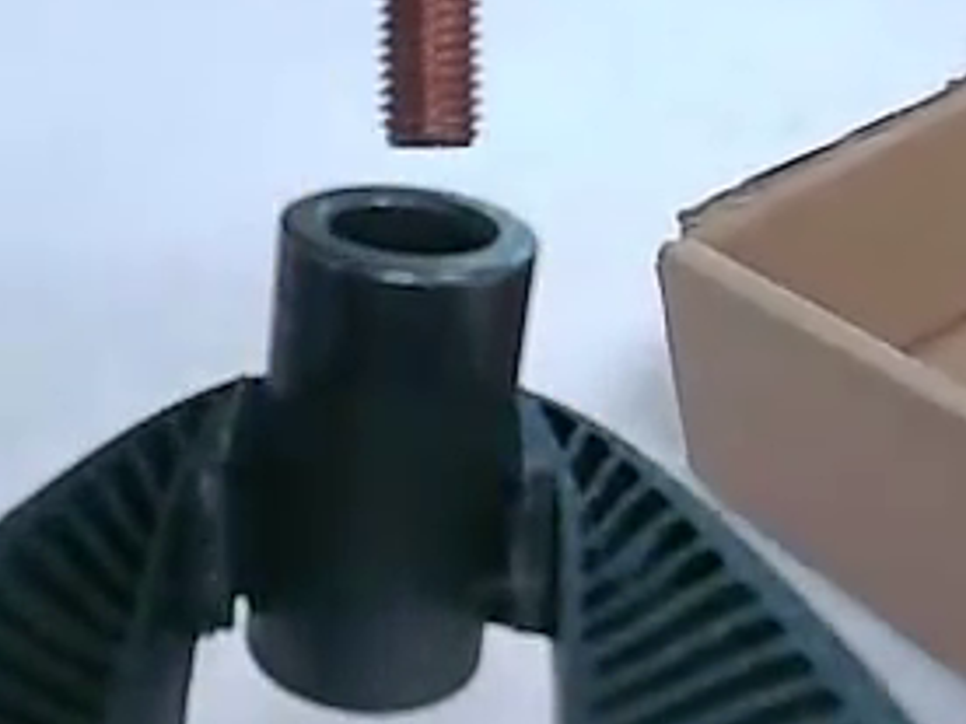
the black sleeve len = 4.0 centimetres.
object width the black sleeve = 2.2 centimetres.
